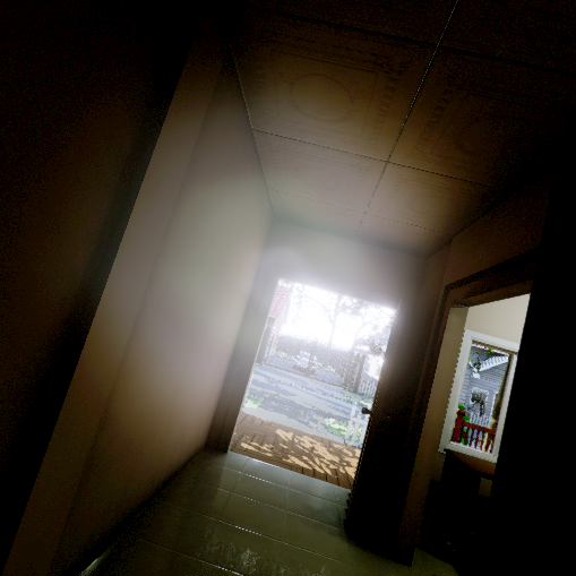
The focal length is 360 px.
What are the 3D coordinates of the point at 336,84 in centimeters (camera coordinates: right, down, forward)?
(26, -109, 194)

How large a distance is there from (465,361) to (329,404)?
1361 cm

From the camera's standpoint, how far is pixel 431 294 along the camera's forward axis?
12.3 ft

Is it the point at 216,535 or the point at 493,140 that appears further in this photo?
the point at 216,535

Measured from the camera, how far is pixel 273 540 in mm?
2640

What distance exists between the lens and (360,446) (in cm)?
916

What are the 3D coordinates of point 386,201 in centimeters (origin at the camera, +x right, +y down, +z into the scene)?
(86, -75, 315)

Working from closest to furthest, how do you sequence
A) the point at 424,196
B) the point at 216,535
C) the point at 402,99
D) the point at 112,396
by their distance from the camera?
the point at 112,396 < the point at 402,99 < the point at 216,535 < the point at 424,196

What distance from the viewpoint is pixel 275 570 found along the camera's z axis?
231 cm

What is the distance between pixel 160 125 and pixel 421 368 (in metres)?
3.02

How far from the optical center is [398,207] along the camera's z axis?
3.19m

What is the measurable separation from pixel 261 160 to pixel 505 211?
6.18 ft

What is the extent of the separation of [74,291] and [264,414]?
10.00 metres

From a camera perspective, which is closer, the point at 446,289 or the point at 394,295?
the point at 446,289

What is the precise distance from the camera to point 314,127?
2379 mm

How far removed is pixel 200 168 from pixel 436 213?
207cm

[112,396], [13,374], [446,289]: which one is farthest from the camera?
[446,289]

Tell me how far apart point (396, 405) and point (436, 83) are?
315 centimetres

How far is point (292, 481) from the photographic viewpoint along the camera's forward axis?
12.6 feet

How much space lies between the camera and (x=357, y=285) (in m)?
4.32

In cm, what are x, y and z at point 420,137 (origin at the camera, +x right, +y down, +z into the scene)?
(80, -90, 217)

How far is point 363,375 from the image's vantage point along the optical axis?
33.4 metres
